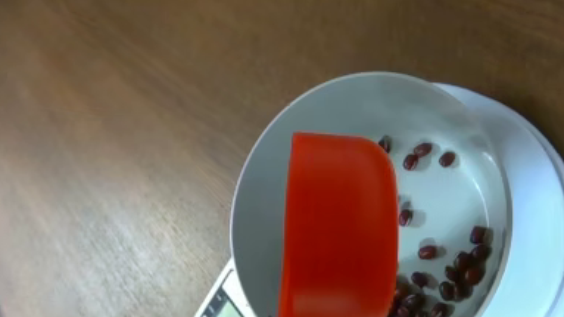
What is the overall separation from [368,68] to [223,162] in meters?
0.124

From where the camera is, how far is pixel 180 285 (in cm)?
34.5

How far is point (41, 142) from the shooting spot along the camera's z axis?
0.504 meters

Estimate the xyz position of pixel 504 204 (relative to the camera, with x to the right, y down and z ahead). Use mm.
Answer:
(88, 18, 188)

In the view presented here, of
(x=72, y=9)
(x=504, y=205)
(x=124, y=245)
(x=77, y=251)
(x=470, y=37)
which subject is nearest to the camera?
(x=504, y=205)

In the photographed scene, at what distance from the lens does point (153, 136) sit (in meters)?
0.401

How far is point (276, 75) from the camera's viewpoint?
1.116 ft

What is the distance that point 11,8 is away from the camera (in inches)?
24.57

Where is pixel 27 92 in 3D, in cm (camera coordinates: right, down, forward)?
(-28.9, -7.5, 54.7)

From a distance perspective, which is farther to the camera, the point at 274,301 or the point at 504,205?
the point at 274,301

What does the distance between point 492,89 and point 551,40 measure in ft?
0.117

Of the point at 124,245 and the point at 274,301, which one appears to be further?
the point at 124,245

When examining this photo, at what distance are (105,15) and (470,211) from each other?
419 mm

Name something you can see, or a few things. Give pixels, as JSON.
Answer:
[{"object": "red scoop", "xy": [337, 236]}]

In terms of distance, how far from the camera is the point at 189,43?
0.402 metres

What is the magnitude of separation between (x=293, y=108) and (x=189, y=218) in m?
0.172

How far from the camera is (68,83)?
1.635 feet

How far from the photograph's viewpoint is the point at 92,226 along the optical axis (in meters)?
0.422
